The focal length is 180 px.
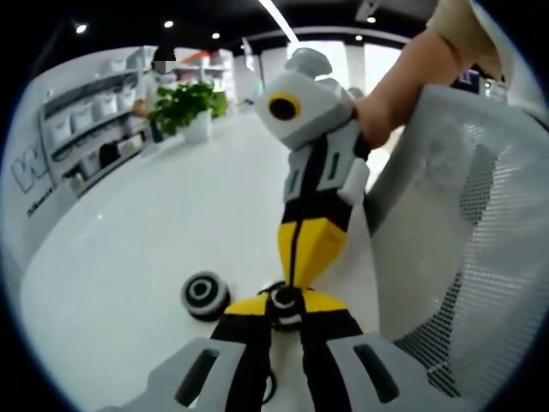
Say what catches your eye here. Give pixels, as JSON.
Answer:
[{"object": "black rubber ring", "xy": [286, 305]}, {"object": "white mesh chair", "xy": [463, 240]}]

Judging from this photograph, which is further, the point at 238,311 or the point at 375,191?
the point at 375,191

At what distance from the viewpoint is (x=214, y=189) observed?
1.029 feet

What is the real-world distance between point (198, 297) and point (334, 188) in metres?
0.13

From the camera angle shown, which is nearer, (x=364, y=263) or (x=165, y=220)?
(x=364, y=263)

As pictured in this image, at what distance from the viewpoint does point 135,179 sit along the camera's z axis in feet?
1.55

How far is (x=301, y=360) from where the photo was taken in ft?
0.32

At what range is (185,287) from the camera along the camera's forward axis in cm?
13.3

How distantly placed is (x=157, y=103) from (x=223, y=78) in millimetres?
3711

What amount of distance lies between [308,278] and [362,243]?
9.6cm

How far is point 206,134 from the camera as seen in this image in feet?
2.32

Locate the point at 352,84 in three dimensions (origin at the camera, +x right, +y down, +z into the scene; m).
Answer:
(1.933, -3.407, 3.774)

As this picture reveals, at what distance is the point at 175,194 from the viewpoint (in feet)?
1.06

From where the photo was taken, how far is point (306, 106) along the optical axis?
127 millimetres

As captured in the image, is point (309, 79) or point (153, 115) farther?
point (153, 115)

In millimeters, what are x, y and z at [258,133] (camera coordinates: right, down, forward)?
(-81, -294, 645)

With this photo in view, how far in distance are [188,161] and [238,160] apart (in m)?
0.19

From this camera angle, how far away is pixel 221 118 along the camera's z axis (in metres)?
1.38
